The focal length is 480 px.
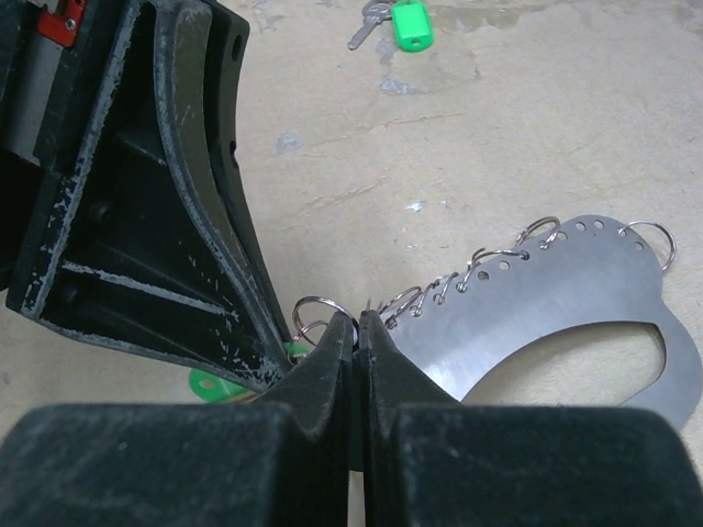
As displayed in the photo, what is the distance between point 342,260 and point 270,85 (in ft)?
0.456

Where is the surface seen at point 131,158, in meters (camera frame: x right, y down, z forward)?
(-0.058, -0.027, 0.126)

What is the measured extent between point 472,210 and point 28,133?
16.7 centimetres

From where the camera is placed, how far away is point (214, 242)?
0.441 feet

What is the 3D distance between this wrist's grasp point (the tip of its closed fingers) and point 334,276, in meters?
0.063

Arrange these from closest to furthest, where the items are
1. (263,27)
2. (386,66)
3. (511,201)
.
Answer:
(511,201) < (386,66) < (263,27)

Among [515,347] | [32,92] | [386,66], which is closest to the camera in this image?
[32,92]

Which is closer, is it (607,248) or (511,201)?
(607,248)

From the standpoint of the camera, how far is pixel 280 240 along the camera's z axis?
0.742 ft

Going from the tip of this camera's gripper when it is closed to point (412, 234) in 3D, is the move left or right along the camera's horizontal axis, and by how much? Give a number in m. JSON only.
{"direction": "right", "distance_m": 0.026}

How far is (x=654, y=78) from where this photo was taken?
0.239 metres

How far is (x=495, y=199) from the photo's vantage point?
0.217 m

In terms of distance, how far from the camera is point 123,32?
4.11 inches

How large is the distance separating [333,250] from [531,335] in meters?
0.093

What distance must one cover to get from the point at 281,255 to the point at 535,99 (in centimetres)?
15.3

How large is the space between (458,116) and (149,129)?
17.2 cm

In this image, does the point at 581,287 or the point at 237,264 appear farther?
the point at 581,287

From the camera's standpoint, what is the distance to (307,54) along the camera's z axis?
0.988 feet

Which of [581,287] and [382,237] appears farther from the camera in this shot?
[382,237]

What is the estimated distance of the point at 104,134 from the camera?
0.115 m

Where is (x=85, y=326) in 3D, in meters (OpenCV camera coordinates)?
(-0.079, 0.019, 0.143)

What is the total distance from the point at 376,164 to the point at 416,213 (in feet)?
0.126

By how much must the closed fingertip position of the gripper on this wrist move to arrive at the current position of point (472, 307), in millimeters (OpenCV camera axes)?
(42, -2, 21)

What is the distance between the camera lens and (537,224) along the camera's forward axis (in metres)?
0.204

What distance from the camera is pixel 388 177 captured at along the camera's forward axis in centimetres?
23.5

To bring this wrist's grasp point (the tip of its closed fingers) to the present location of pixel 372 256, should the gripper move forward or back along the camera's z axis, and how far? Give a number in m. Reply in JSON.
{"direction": "forward", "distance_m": 0.063}

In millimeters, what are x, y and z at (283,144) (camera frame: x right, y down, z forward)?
(-37, -65, 261)
